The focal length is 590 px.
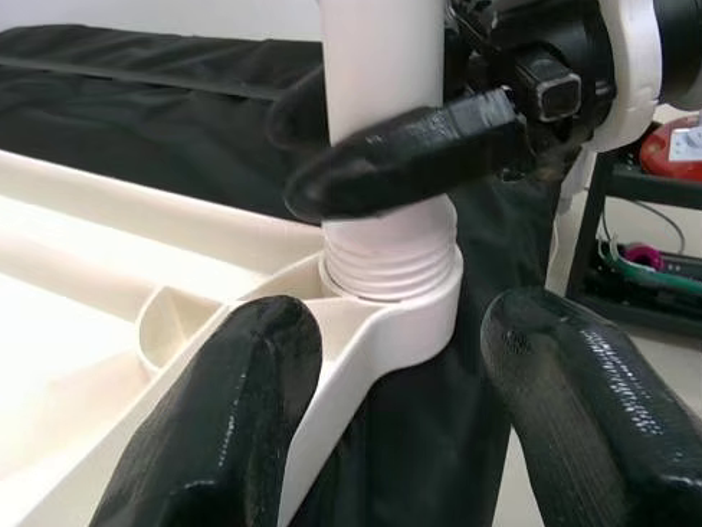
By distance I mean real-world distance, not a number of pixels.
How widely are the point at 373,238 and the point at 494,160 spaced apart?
0.194 ft

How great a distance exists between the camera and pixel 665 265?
1.10 metres

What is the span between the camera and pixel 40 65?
0.51 metres

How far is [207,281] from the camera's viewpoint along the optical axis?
264 mm

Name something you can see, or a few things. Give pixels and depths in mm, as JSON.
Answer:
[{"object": "threaded collar", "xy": [389, 257], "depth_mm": 219}]

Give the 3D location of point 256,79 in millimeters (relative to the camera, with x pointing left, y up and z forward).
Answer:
(76, 147, 467)

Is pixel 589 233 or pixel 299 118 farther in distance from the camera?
pixel 589 233

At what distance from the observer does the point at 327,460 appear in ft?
0.70

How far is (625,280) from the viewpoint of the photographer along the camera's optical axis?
1082 millimetres

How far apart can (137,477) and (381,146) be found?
120 mm

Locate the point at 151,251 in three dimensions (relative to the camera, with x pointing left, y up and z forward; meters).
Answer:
(0.097, 0.006, 0.284)

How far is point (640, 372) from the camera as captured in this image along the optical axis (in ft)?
0.22

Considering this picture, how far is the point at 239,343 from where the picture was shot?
7.8cm

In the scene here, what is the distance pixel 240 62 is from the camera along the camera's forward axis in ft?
1.64

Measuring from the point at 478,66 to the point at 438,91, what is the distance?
0.047 ft

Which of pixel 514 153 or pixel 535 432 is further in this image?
pixel 514 153

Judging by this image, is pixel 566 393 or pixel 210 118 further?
pixel 210 118

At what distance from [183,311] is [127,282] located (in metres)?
0.03
